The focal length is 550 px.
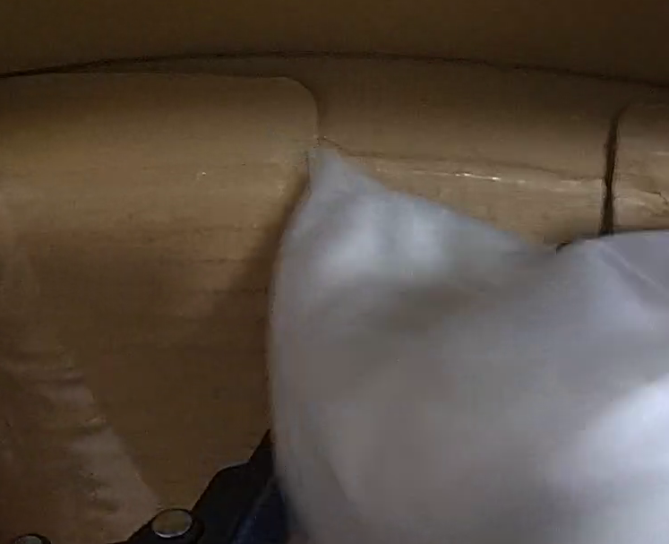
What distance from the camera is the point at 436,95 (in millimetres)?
140

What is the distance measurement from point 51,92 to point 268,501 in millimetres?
124

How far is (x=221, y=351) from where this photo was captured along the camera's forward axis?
0.496 feet

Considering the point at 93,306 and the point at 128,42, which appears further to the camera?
the point at 93,306

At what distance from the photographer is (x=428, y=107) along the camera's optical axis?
0.14 meters

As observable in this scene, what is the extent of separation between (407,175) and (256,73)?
0.161 feet

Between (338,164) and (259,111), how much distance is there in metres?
0.03

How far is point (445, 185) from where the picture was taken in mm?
143

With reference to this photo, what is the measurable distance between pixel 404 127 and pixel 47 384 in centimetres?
13.0

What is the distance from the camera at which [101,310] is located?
0.489ft

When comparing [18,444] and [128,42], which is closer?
[128,42]

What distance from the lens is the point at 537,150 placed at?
143 millimetres

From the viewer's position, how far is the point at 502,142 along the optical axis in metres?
0.14

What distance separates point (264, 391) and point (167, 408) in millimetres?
30

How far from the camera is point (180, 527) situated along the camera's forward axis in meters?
0.08

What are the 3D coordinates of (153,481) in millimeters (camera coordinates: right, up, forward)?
(-59, -63, 156)

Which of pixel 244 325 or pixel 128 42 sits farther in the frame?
pixel 244 325

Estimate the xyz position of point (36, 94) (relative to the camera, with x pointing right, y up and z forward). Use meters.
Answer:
(-0.090, 0.049, 0.139)

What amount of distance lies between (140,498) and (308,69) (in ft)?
0.45

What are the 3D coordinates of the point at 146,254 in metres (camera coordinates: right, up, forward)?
(-0.052, 0.005, 0.147)

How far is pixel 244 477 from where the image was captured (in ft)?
0.32
